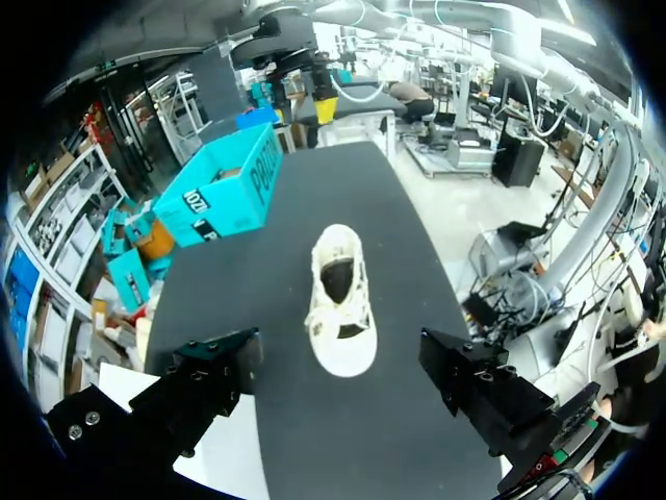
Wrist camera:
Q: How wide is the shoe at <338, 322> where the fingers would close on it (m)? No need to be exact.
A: 0.08m
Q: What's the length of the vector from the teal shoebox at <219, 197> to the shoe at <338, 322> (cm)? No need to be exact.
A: 38cm
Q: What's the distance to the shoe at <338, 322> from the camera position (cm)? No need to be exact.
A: 28cm
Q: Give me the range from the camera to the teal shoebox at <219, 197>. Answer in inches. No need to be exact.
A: 17in
